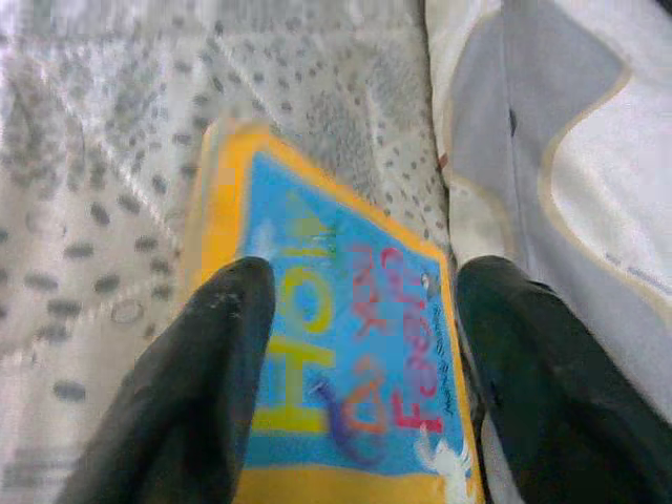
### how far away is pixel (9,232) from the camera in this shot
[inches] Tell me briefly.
The distance between the lens and pixel (9,232) is 5.3 in.

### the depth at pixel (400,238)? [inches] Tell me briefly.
The depth of pixel (400,238) is 10.8 in.

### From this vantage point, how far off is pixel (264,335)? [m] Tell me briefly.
From the viewpoint of this photo, pixel (264,335) is 0.095 m away.

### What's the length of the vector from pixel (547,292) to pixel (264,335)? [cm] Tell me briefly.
As the crow flies, pixel (547,292) to pixel (264,335) is 5.8 cm.

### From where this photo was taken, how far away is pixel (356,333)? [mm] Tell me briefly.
Pixel (356,333) sits 211 mm from the camera.

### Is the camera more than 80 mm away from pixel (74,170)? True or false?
true

